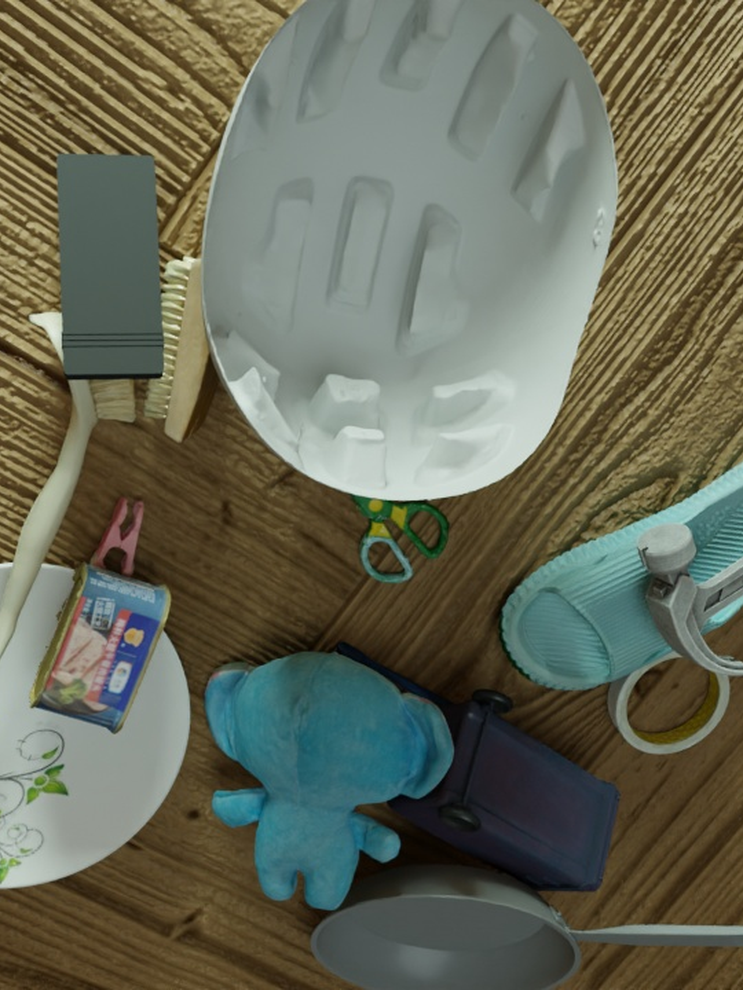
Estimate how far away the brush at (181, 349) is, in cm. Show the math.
Opposite edges: (197, 257), (168, 437)
Physical size across the view ~ 11.2 cm
Size in the image = sqrt((197 - 168)**2 + (437 - 257)**2) = 182 px
Focal length ~ 1260 px
Distance = focal length * physical size / size in the image = 1260 * 11.2 / 182 = 77.5 cm
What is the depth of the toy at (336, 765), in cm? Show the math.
Opposite edges: (328, 653), (328, 911)
Physical size across the view ~ 18.1 cm
Size in the image = 911 - 653 = 258 px
Distance = focal length * physical size / size in the image = 1260 * 18.1 / 258 = 88.4 cm
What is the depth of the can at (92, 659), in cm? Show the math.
Opposite edges: (127, 576), (74, 718)
Physical size across the view ~ 9.7 cm
Size in the image = sqrt((127 - 74)**2 + (718 - 576)**2) = 152 px
Distance = focal length * physical size / size in the image = 1260 * 9.7 / 152 = 80.4 cm
